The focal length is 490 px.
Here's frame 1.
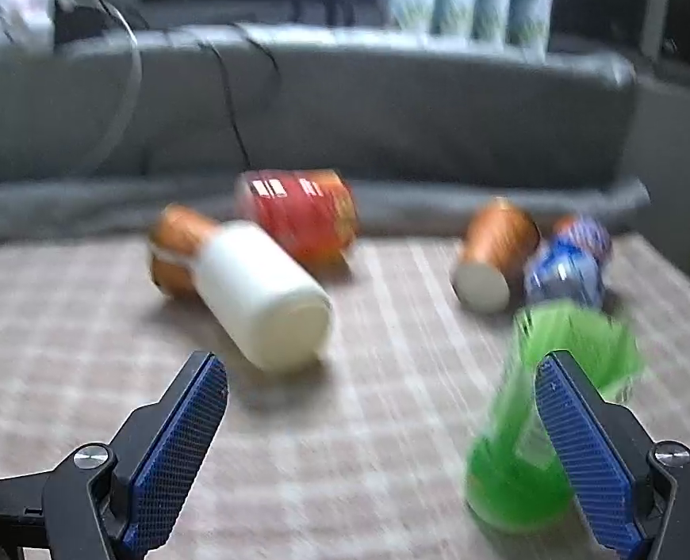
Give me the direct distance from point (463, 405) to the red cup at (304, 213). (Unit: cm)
The distance separating point (463, 405) and the red cup at (304, 213) is roughly 20.2 centimetres.

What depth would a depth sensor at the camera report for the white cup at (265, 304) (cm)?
The white cup at (265, 304) sits 29.9 centimetres from the camera.

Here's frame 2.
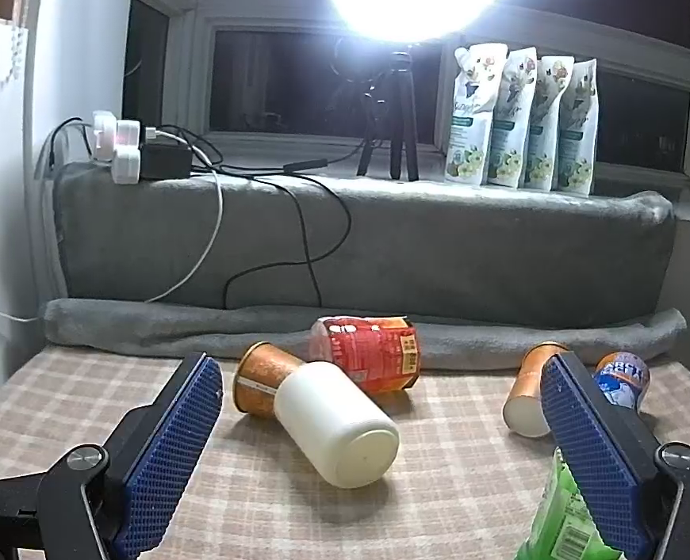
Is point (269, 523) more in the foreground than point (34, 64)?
yep

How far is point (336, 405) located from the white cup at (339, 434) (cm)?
Straight-line distance, point (336, 405) to the white cup at (339, 434): 2.8 centimetres.

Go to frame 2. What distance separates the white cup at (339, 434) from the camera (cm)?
The distance from the camera to the white cup at (339, 434) is 34.0 centimetres.

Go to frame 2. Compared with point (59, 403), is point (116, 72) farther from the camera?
yep

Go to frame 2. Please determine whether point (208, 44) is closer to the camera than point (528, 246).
nope

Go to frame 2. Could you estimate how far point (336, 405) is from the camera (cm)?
Point (336, 405) sits 36.3 centimetres from the camera.

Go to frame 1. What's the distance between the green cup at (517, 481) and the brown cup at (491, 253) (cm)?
The 3D distance between the green cup at (517, 481) and the brown cup at (491, 253) comes to 22.0 centimetres.

